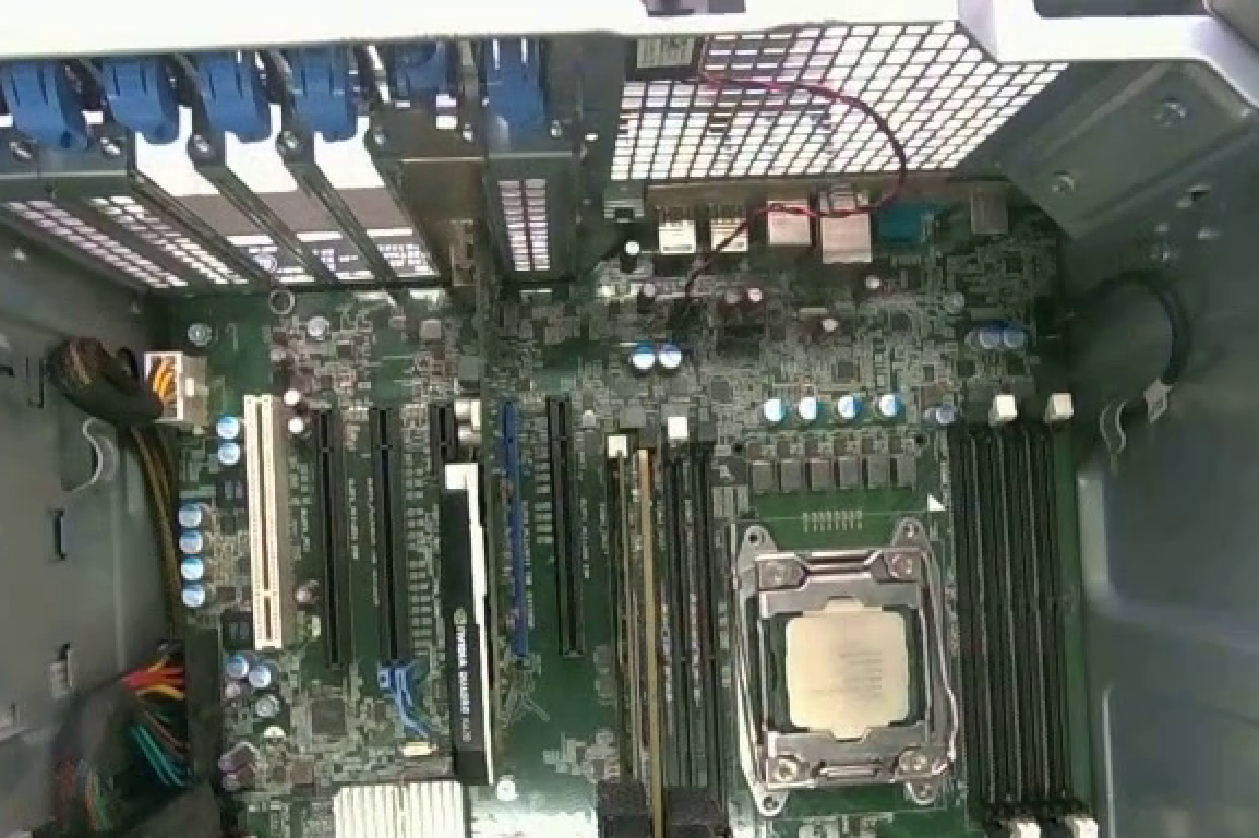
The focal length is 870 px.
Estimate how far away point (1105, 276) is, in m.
0.288
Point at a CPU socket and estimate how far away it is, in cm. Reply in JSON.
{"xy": [847, 668], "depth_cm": 30.2}
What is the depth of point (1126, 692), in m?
0.295
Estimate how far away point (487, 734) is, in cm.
23.6
